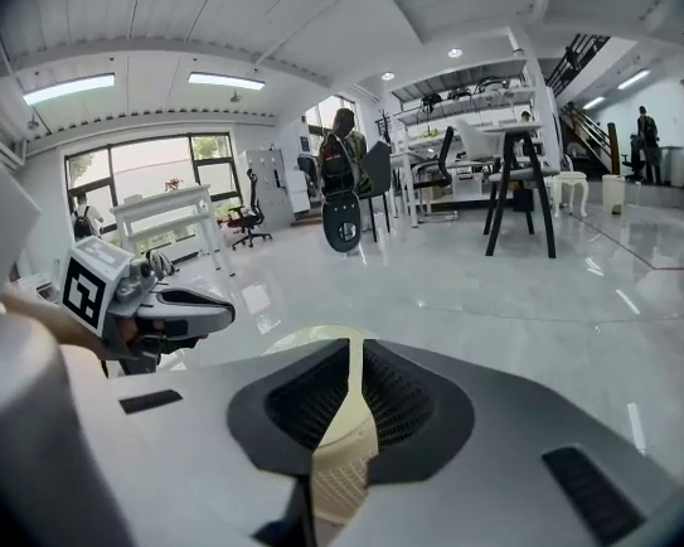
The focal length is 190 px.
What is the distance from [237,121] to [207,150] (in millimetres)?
934

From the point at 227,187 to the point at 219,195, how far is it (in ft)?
0.911

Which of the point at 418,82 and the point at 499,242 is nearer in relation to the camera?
the point at 499,242

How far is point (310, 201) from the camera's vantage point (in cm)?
486.8

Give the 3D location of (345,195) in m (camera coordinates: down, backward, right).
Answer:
(-0.582, -1.355, 0.024)

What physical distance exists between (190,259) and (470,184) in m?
4.805

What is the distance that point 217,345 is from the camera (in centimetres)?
68.9

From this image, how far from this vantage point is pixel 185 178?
3.054 metres

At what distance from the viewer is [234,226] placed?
2783 mm

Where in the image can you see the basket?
(287, 340)

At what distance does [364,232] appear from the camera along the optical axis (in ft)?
6.680

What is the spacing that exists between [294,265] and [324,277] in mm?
462

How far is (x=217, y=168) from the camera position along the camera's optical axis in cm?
348.5

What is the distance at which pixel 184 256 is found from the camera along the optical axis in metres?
3.205

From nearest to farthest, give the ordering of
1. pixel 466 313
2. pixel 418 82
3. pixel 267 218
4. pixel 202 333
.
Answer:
1. pixel 202 333
2. pixel 466 313
3. pixel 418 82
4. pixel 267 218

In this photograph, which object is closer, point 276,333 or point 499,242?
point 276,333

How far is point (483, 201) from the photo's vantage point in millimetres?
2183

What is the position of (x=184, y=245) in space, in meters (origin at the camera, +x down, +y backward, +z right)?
(-0.477, -3.203, -3.139)
